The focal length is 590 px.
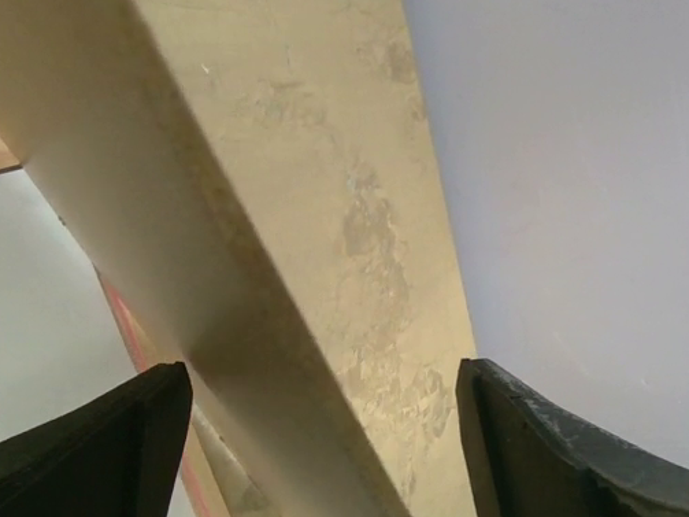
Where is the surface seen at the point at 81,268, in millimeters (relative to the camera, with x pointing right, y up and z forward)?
(-155, -6, 349)

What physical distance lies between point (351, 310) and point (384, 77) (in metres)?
0.240

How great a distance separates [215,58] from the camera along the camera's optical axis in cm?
43.8

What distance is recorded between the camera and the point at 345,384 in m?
0.521

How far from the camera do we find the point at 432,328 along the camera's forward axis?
63.4 cm

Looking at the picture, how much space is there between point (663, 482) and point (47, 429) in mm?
93

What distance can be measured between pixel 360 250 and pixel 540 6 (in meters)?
0.305

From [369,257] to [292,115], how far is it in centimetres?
15.0

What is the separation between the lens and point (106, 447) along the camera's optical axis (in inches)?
3.84

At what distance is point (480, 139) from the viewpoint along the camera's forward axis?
65.6 cm

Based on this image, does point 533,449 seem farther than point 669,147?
No

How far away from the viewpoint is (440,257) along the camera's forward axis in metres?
0.653

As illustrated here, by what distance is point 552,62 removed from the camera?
59.0 centimetres

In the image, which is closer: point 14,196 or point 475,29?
point 14,196

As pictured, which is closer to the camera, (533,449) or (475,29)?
(533,449)

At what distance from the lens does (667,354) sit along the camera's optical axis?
58.9 centimetres

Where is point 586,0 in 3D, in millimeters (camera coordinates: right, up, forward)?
(232, 246, 559)
